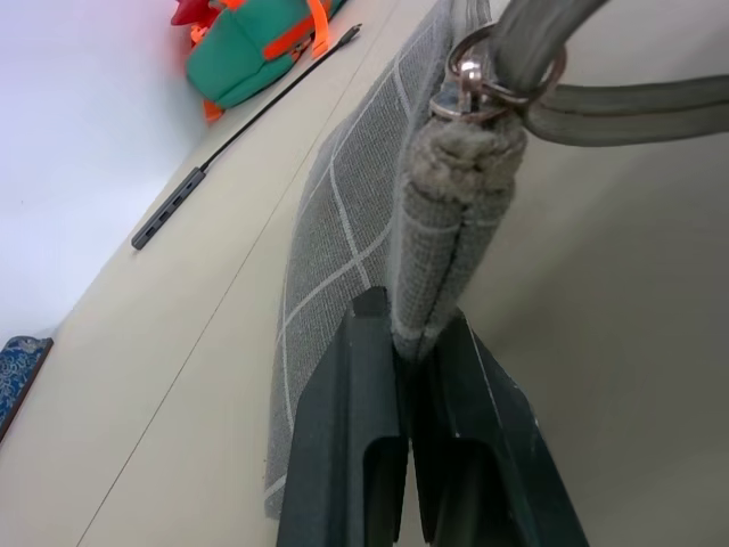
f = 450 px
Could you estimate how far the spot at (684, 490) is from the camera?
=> 80 millimeters
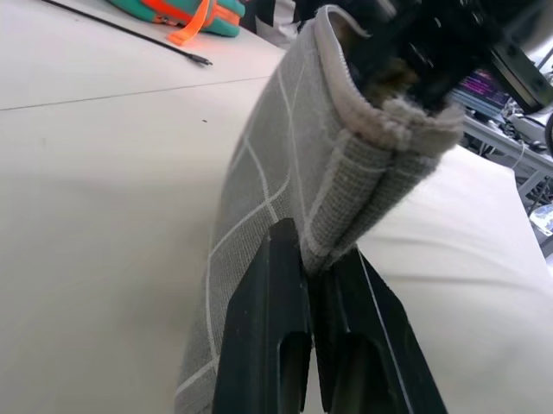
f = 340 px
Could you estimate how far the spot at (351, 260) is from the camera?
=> 66 millimeters
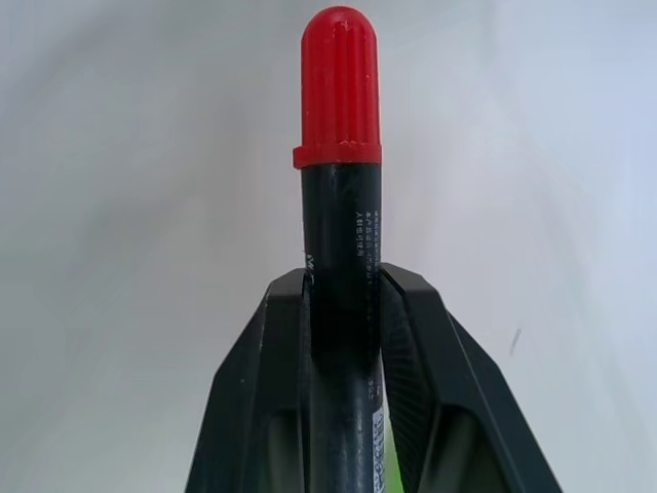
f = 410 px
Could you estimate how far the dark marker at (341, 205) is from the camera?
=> 84 millimeters
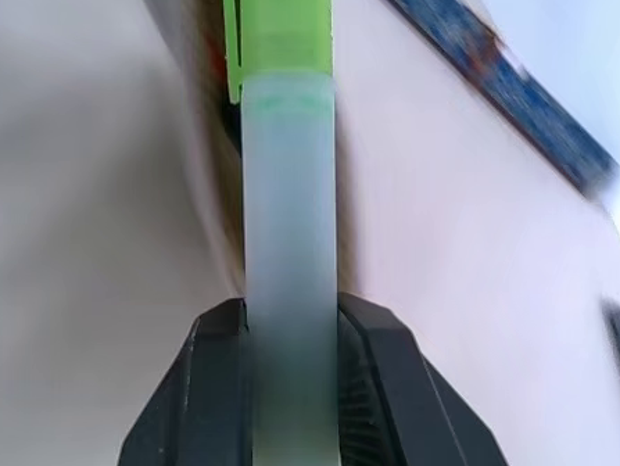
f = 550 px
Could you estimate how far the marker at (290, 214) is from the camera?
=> 86 millimeters
